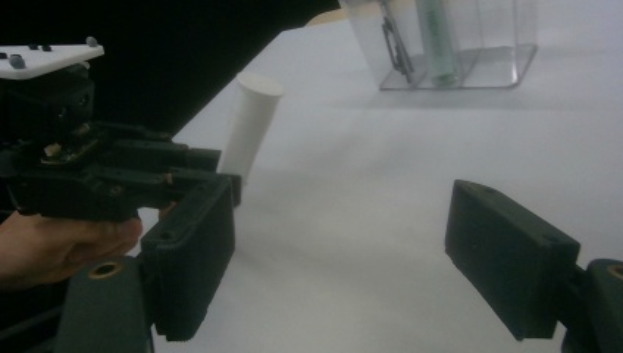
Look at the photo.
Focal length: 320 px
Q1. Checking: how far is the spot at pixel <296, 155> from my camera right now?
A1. 31.7 cm

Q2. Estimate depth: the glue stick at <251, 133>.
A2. 17.8 cm

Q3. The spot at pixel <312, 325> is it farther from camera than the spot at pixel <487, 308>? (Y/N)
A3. Y

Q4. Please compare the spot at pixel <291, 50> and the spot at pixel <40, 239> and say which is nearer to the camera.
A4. the spot at pixel <40, 239>

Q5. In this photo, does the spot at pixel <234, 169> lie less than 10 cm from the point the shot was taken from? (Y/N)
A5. N

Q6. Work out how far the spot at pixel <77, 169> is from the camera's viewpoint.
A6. 18.4 cm

